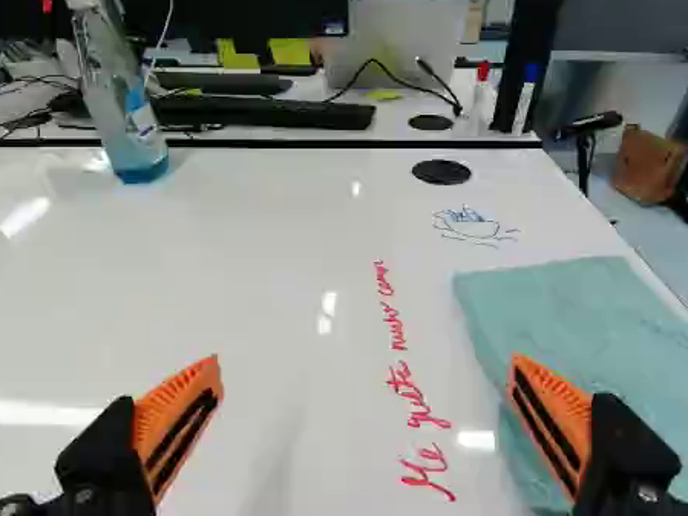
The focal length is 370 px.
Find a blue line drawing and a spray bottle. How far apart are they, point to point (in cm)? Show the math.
Blue line drawing: pixel (463, 224), depth: about 45.3 cm
Spray bottle: pixel (120, 109), depth: about 42.7 cm
Gap across the image: about 43.0 cm
Depth gap = 45.3 - 42.7 = 2.6 cm
Distance = sqrt(gap across the image^2 + depth gap^2) = sqrt(43.0^2 + 2.6^2) = 43.1 cm
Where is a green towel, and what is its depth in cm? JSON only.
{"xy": [586, 317], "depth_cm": 30.9}
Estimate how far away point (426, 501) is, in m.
0.214
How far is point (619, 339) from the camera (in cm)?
29.1
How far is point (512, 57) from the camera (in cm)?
61.1
